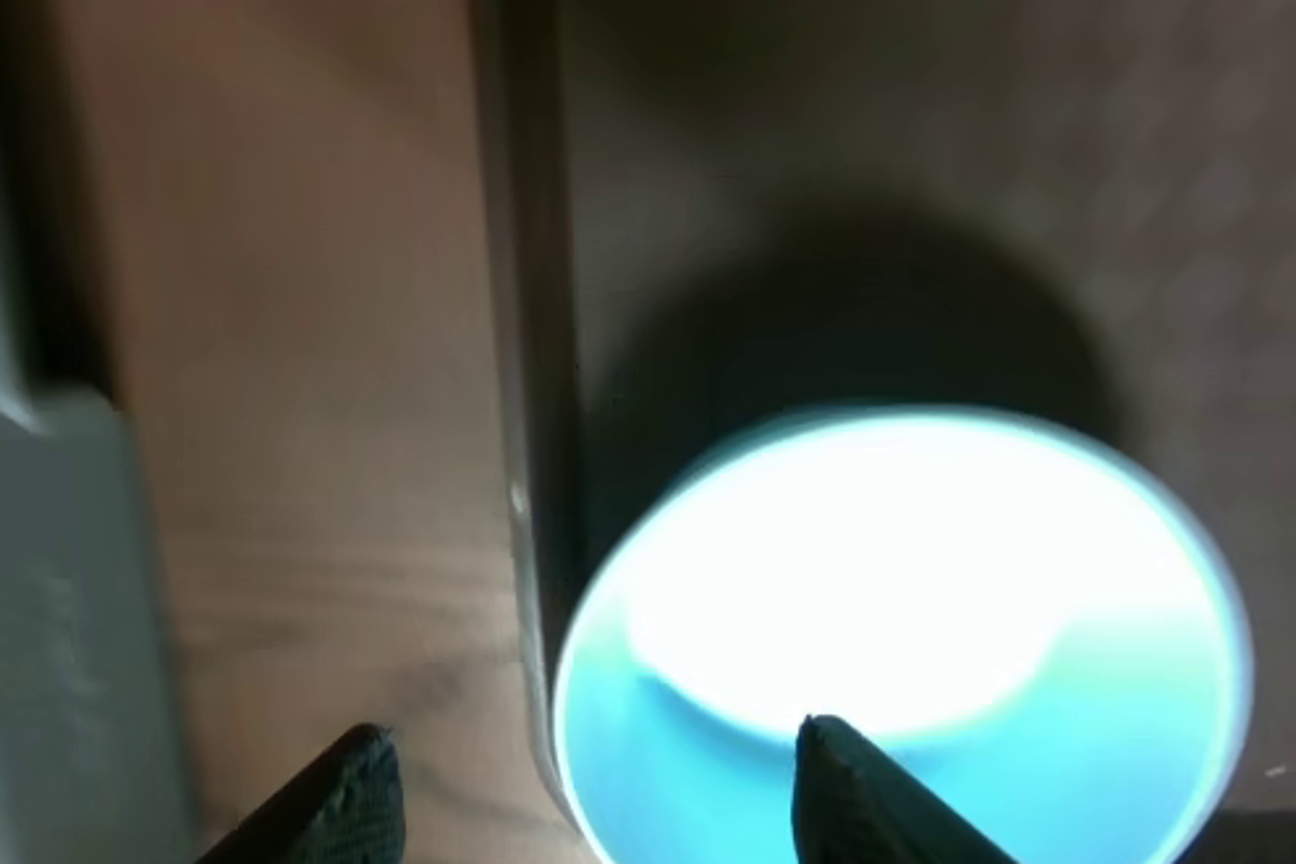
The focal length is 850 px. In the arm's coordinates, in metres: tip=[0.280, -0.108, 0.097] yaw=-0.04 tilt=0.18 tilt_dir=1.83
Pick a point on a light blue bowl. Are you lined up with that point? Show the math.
Light blue bowl: at (1082, 750)
Where the gripper would land: (589, 567)
Error right in the image ≈ 0.101 m
Error up in the image ≈ -0.043 m
Image right, in the arm's axes = (cos(yaw), sin(yaw)) = (cos(-0.04), sin(-0.04)) = (0.999, -0.040)
Image up, in the arm's axes = (-sin(yaw), cos(yaw)) = (0.040, 0.999)
Move = error right × image right + error up × image up = 0.101 × (0.999, -0.040) + (-0.043) × (0.040, 0.999) = (0.099, -0.047) m
Goal = tip + move = (0.280, -0.108) + (0.099, -0.047) = (0.379, -0.155) m
Distance to move = √(0.099² + (-0.047)²) = 0.110 m
Lined up (within 0.02 m)? 0.110 ≥ 0.02, so no
